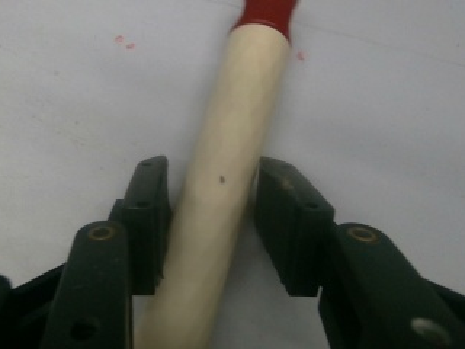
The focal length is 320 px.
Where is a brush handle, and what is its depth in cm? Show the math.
Pixel: (228, 146)
Endpoints: (189, 165), (251, 184)
Span in the image = √((251 - 189)² + (184 - 165)²) = 65 px
Actual span ≈ 1.9 cm
Distance from the camera = focal length × actual span / span in the image = 320 × 1.9 / 65 = 9.4 cm
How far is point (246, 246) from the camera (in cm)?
11.0
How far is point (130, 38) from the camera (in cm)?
13.5
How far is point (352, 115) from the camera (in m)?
0.125
